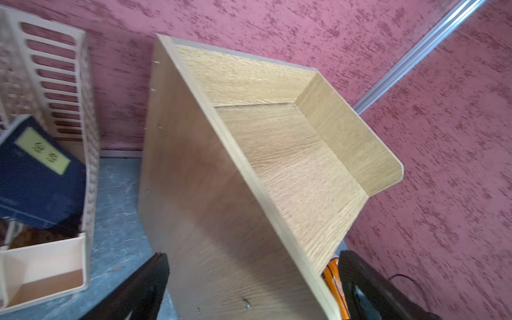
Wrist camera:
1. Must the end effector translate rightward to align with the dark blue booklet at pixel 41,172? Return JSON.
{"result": false}
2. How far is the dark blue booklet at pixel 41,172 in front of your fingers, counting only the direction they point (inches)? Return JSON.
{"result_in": 7.6}
